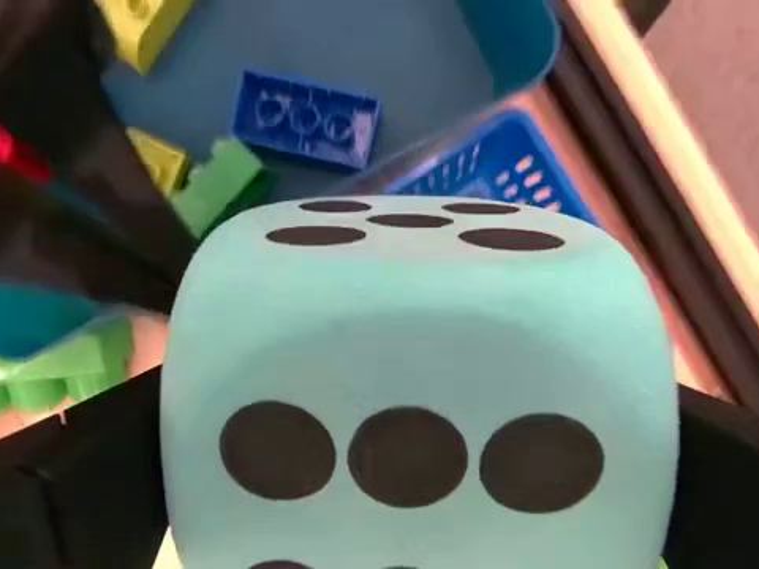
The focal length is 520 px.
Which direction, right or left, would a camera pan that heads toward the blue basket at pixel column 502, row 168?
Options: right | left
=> right
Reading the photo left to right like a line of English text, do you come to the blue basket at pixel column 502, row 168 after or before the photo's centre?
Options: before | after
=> after
